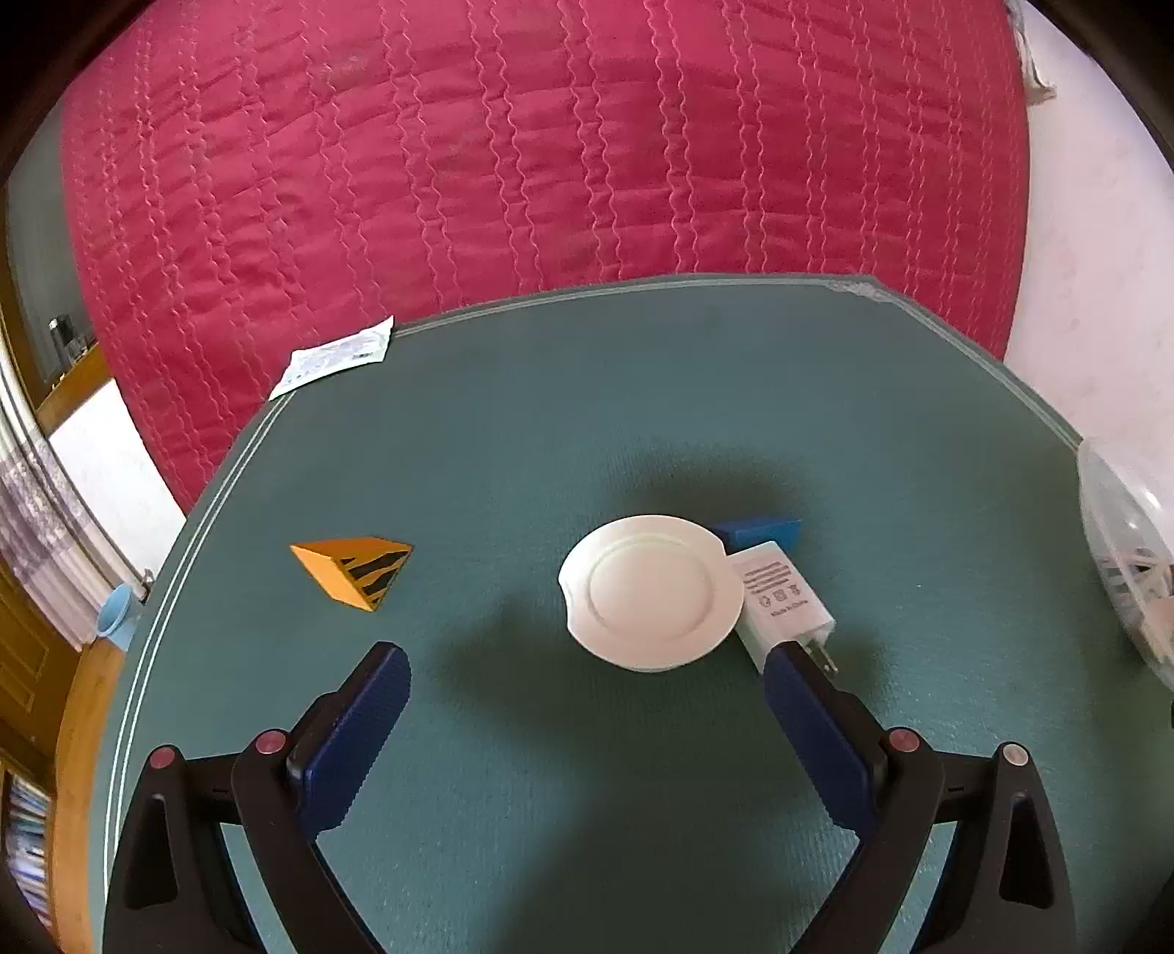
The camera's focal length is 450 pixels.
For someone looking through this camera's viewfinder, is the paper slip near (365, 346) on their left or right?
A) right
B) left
B
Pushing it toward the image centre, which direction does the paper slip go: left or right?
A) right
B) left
A
